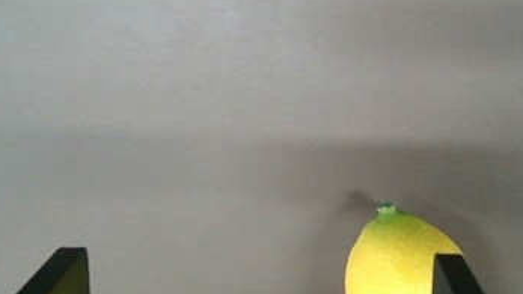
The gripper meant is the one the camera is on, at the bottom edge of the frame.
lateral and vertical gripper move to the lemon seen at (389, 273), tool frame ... 5.1 cm right and 4.2 cm down
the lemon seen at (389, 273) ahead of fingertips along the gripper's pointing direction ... 9.6 cm
